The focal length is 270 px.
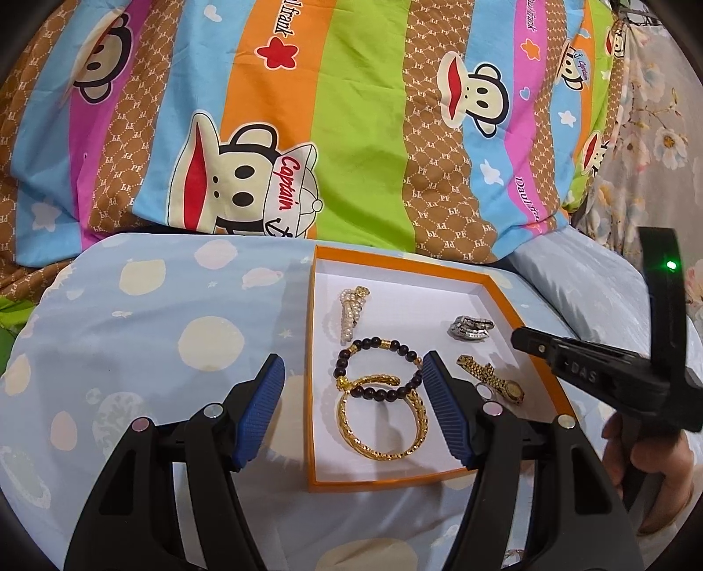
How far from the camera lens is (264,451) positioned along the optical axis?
12.6 cm

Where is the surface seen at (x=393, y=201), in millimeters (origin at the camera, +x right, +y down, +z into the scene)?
(62, -123, 383)

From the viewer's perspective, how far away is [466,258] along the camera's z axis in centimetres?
38.1

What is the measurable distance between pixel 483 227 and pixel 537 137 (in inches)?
17.67

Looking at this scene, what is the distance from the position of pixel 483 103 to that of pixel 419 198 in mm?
295

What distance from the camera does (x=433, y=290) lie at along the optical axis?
11.62 inches

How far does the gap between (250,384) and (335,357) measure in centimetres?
10.7

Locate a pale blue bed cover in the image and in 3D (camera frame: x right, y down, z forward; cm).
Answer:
(153, 334), at (-14.8, 3.7, 16.1)

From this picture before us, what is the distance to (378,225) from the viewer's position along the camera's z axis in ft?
1.22

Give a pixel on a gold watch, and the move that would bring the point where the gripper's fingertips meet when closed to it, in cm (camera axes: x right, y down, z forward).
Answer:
(492, 380), offset (12.1, 4.7, 6.8)

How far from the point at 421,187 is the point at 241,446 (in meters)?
0.42

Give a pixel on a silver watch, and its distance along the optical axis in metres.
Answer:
(470, 328), 0.238 metres

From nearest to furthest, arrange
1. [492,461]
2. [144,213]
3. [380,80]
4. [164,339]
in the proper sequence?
[492,461] < [164,339] < [144,213] < [380,80]

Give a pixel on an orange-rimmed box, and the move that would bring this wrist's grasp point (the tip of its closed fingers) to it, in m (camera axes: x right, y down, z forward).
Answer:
(411,307), offset (0.060, -0.013, 0.131)

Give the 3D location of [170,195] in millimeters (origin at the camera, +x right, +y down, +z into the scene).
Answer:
(-243, -121, 290)

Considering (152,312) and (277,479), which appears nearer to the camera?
(277,479)

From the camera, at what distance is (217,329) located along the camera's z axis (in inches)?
7.24

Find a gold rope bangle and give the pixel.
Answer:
[379,417]

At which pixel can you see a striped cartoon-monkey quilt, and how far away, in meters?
(352, 132), 0.347 meters

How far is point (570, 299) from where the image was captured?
30.6cm

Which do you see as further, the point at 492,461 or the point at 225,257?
the point at 225,257

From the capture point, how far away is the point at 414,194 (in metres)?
0.40

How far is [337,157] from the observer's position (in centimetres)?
34.7
